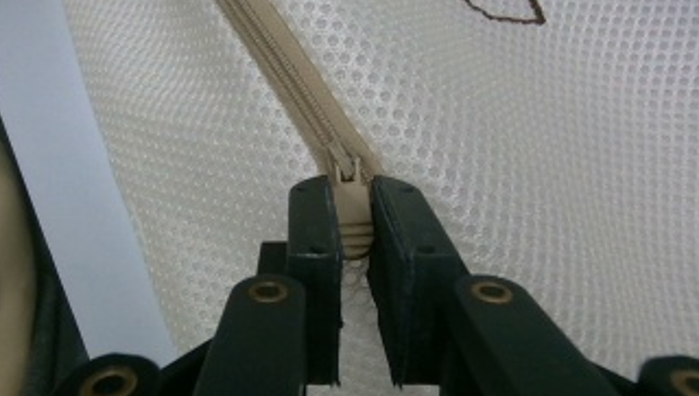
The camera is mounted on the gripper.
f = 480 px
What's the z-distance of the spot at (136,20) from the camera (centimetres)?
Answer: 13.9 cm
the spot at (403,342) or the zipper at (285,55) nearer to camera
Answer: The spot at (403,342)
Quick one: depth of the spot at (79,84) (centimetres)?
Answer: 16.2 cm
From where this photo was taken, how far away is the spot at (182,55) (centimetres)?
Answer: 12.6 cm
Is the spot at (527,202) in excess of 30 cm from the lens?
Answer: No
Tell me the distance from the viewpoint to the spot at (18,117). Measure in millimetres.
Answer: 156 mm
